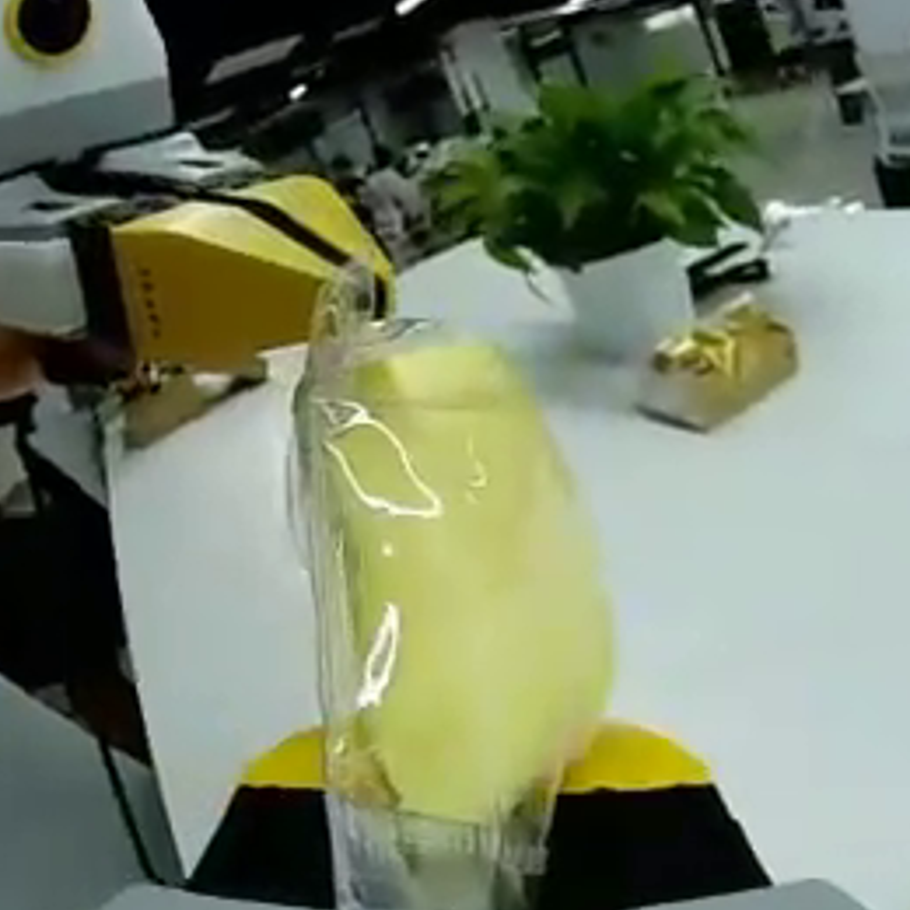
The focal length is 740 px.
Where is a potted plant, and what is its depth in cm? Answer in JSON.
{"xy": [593, 190], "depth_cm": 74.1}
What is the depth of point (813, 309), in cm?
79.6
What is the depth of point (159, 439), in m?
1.35
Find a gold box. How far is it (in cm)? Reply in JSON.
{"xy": [733, 358], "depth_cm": 63.7}
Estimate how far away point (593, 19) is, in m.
5.22
